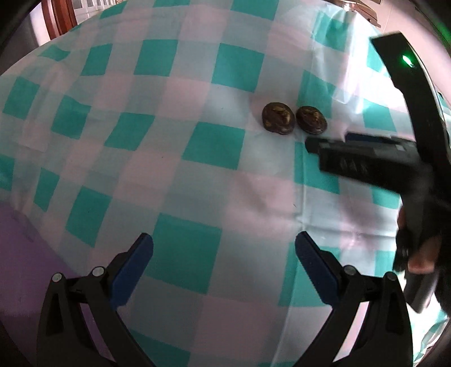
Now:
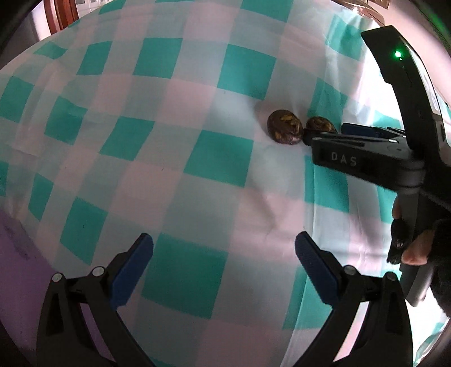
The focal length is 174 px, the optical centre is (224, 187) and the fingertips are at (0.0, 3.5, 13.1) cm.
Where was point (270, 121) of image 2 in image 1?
[263, 113]
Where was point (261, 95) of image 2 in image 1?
[252, 88]
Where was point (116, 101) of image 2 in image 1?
[118, 99]
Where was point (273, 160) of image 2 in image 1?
[264, 147]
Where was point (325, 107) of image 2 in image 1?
[313, 97]
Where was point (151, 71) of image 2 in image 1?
[151, 70]
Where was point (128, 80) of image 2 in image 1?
[129, 79]
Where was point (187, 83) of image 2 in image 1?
[183, 80]
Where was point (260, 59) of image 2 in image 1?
[249, 56]
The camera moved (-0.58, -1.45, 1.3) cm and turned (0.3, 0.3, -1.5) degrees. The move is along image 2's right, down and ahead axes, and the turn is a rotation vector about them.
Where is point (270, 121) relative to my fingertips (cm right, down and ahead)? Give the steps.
Same point in image 1: (263, 113)
Lens distortion: small
Without the rotation = (263, 113) rotated by (-0.3, -0.3, 1.5) degrees = (264, 115)
Parallax in x = 264 - 270 = -6 px, too small to triangulate
Depth ≈ 17.0 cm
Right of the camera ≈ 4.7 cm
Down from the camera ≈ -6.9 cm
From the fingertips = (right, down, depth) - fingertips = (4.7, -6.9, 17.0) - (0.0, 3.5, 13.1) = (4.7, -10.4, 3.9) cm
Would closing now pinch that exact spot? no
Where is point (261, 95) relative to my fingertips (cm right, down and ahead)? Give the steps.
Same point in image 1: (252, 88)
Lens distortion: too large to triangulate
Depth ≈ 17.6 cm
Right of the camera ≈ 4.2 cm
Down from the camera ≈ -10.4 cm
From the fingertips = (right, down, depth) - fingertips = (4.2, -10.4, 17.6) - (0.0, 3.5, 13.1) = (4.2, -13.9, 4.5) cm
Would closing now pinch that exact spot? no
